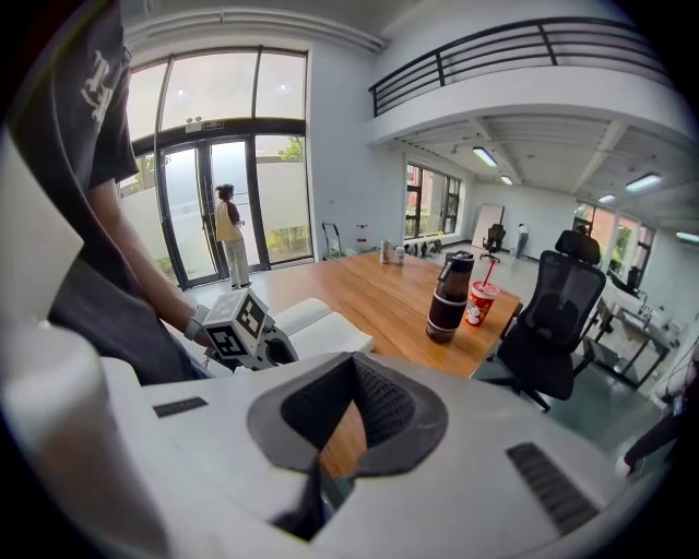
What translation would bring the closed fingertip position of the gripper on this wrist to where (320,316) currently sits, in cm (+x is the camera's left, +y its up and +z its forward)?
(9.5, -8.0, 40.0)

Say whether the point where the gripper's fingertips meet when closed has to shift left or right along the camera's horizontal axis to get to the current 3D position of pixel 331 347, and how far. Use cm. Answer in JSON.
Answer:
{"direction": "left", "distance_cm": 4.7}

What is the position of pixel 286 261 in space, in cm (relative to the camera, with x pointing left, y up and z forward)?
(134.3, 25.0, 321.8)

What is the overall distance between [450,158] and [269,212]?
5.083 meters

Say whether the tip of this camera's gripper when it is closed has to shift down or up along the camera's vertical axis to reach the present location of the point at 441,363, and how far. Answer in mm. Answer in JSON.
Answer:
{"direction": "down", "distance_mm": 181}

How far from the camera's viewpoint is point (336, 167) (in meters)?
2.756

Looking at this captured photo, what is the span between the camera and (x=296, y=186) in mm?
2830

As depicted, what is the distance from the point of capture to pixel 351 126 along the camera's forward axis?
8.373 feet

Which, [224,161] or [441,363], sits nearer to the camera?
[441,363]

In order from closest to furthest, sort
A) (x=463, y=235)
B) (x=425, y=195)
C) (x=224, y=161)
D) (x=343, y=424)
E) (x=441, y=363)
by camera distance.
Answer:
(x=343, y=424) → (x=441, y=363) → (x=224, y=161) → (x=425, y=195) → (x=463, y=235)

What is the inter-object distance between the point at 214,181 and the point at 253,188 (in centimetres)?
69.6

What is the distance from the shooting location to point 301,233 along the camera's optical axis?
3.213 meters

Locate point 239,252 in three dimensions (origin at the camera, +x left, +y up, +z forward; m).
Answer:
(1.690, 0.314, 2.182)

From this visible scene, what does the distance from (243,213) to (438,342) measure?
3.264m

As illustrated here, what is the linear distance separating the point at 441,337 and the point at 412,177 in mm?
4912

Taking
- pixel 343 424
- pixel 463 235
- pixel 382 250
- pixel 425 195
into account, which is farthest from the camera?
pixel 463 235

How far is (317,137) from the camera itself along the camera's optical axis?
2.380 m

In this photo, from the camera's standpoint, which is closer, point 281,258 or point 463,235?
point 281,258

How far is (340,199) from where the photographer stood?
301.8 cm

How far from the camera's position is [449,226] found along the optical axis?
18.879 ft

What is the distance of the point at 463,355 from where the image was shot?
1.253ft

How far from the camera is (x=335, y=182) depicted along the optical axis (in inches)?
112.52

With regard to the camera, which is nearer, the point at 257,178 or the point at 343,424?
the point at 343,424

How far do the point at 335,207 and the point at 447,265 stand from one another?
300.5 centimetres

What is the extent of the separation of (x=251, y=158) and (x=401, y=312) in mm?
3250

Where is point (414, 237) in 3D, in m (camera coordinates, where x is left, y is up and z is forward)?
(-1.927, 1.137, 4.934)

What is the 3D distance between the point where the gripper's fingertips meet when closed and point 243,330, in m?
0.170
